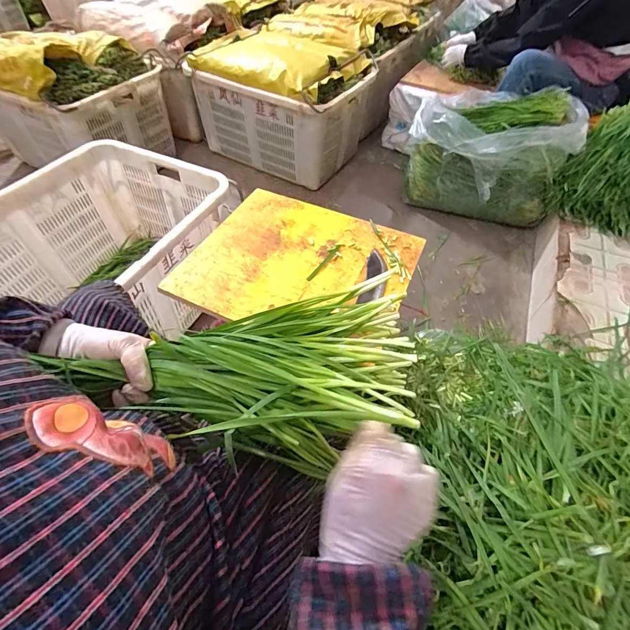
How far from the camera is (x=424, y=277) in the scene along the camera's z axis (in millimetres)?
1252

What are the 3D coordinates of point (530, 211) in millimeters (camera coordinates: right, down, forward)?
(811, -391, 1336)

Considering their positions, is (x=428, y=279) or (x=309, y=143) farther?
(x=309, y=143)

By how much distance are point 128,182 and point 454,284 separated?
1137 millimetres

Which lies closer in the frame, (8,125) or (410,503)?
(410,503)

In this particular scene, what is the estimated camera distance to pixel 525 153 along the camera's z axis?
1183mm

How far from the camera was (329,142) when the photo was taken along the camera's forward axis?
1387 mm

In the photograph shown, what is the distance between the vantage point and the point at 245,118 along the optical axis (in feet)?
4.83

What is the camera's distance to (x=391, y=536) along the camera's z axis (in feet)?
0.85

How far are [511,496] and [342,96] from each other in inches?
55.63

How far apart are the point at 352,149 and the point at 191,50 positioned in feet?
2.65

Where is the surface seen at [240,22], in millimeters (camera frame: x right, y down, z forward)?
(-374, -1478, 1791)

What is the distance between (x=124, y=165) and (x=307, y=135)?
2.149 feet

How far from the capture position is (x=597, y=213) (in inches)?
46.50

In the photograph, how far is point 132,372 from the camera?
34.6cm

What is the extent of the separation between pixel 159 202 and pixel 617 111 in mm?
1698

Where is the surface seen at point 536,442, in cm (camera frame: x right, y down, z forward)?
(32.7, 18.8, 52.5)

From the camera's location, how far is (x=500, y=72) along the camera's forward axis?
158.7 cm

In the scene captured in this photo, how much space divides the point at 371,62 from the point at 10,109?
1.40m

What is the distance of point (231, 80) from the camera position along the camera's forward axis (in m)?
1.36

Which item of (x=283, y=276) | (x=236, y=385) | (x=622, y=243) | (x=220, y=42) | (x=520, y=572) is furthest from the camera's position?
(x=220, y=42)

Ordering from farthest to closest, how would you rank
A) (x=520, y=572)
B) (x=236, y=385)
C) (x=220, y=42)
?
(x=220, y=42) > (x=520, y=572) > (x=236, y=385)

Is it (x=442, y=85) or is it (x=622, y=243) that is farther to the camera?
(x=442, y=85)
